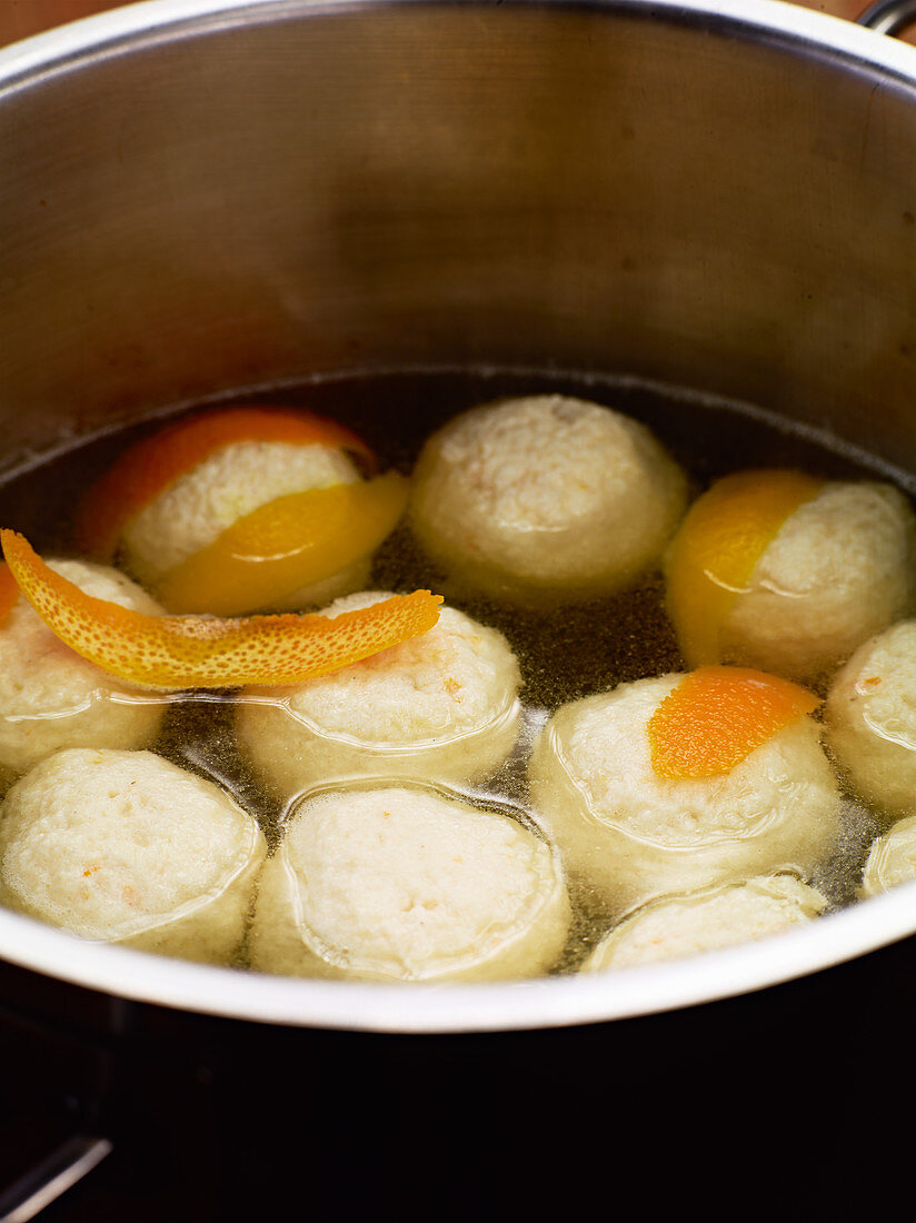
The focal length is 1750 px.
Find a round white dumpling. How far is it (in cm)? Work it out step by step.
Location: (408, 891)
Edges: (259, 888), (568, 897)
Apparent size = √((568 − 259)² + (897 − 888)²) = 309 px
Actual size ≈ 4.9 cm
Depth = focal length × actual size ÷ apparent size = 1750 × 4.9 ÷ 309 = 27.8 cm
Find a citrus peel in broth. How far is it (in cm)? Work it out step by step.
Location: (185, 456)
Edges: (80, 508), (337, 423)
Apparent size = √((337 − 80)² + (508 − 423)²) = 271 px
Actual size ≈ 5.5 cm
Depth = focal length × actual size ÷ apparent size = 1750 × 5.5 ÷ 271 = 35.5 cm
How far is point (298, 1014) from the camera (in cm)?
21.4
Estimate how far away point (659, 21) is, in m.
0.333
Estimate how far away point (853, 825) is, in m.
0.298
